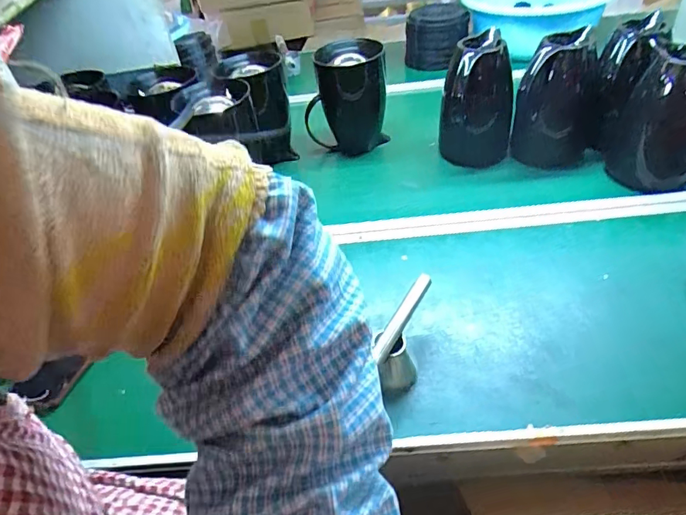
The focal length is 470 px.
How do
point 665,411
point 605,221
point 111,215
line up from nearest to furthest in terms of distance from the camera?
point 111,215 → point 665,411 → point 605,221

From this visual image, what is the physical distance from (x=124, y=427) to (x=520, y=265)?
558mm

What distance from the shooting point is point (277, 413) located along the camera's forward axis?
204 millimetres

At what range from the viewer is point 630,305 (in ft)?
1.935

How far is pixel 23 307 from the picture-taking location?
0.525 ft

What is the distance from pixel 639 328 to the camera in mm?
561

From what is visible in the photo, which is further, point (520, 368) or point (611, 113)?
point (611, 113)

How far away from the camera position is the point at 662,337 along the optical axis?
548 mm

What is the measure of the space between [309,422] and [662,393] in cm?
45.7

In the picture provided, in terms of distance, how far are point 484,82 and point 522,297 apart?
42.5cm

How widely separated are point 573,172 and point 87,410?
0.838 meters

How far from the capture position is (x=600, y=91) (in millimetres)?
808

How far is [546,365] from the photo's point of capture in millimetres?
543

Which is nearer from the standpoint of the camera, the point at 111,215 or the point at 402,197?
the point at 111,215

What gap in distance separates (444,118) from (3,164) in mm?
815

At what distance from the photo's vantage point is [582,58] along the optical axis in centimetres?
77.7

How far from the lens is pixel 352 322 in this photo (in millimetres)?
230

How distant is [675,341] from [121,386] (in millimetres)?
656

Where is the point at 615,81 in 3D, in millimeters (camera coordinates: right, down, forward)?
(466, -301, 800)

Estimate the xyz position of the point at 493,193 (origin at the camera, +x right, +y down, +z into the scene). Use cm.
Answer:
(26.7, -11.4, 83.1)

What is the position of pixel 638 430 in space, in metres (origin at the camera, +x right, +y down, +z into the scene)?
(0.298, 0.175, 0.472)

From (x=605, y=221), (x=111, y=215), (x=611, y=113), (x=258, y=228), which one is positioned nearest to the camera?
(x=111, y=215)

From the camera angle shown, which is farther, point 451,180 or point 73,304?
point 451,180
